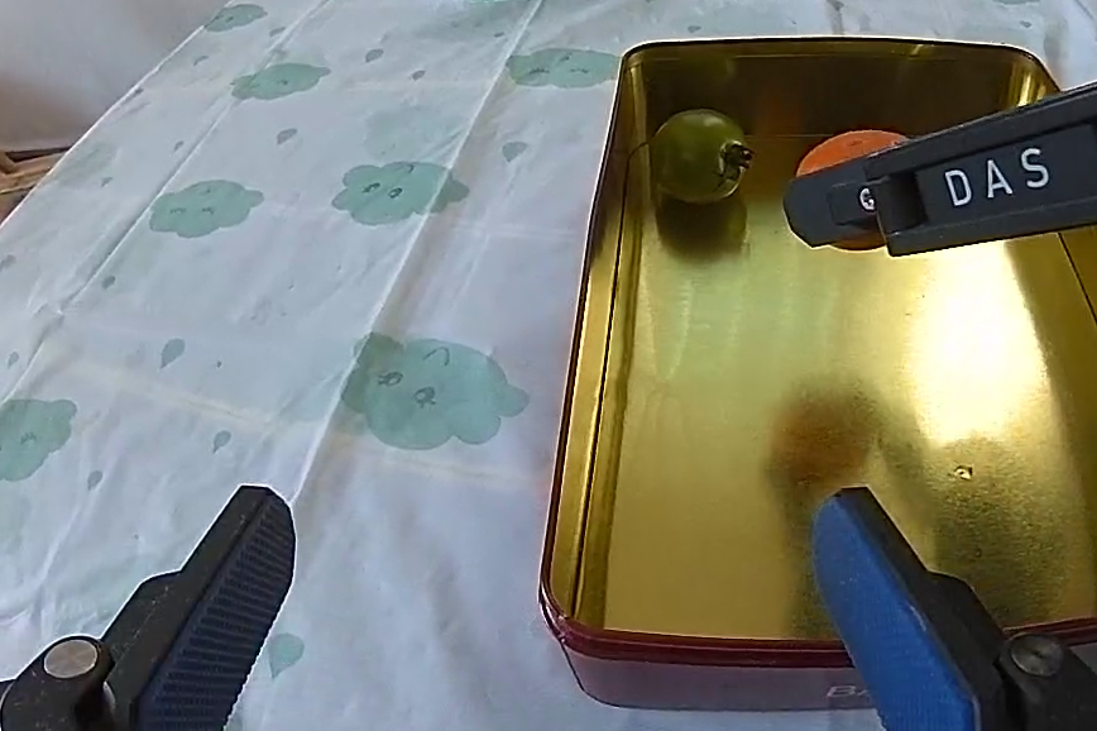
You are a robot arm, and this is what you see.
The physical width of the green tomato comes out to 4 cm.
The green tomato sits 28 cm from the camera.
The estimated depth of the gold metal tray from the camera is 21 cm.
